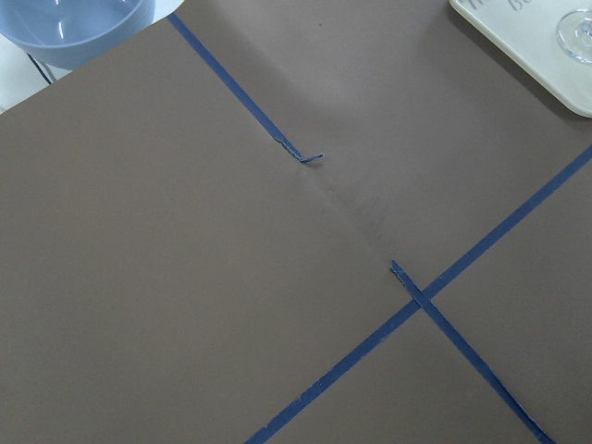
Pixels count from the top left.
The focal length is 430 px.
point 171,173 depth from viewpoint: 416 mm
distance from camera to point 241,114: 435 mm
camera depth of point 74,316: 374 mm
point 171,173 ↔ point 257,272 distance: 130 mm
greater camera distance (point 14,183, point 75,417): point 14,183
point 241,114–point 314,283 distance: 187 mm
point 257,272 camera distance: 384 mm
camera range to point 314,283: 381 mm
